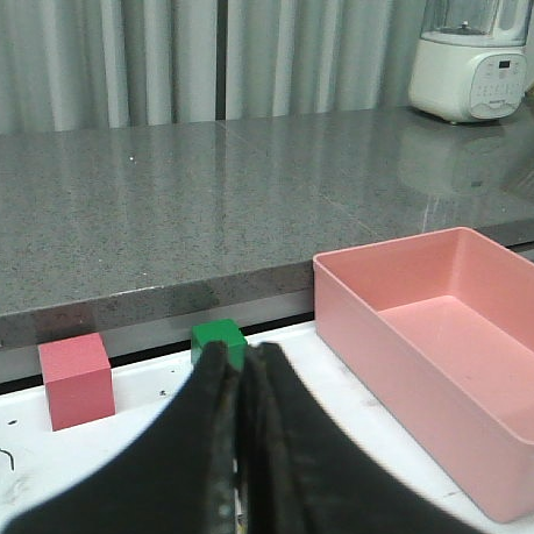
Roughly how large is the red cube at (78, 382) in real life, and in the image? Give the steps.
Physical size: about 8.1 cm
Opposite edges: (70, 338), (86, 421)
Apparent size = sqrt((86 - 70)^2 + (421 - 338)^2) = 85 px
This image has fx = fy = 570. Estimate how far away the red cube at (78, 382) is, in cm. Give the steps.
Depth = focal length * physical size / apparent size = 570 * 8.1 / 85 = 54.3 cm
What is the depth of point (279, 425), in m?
0.086
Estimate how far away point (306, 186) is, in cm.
88.5
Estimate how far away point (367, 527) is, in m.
0.060
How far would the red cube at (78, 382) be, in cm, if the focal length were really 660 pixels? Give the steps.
Depth = focal length * physical size / apparent size = 660 * 8.1 / 85 = 62.9 cm
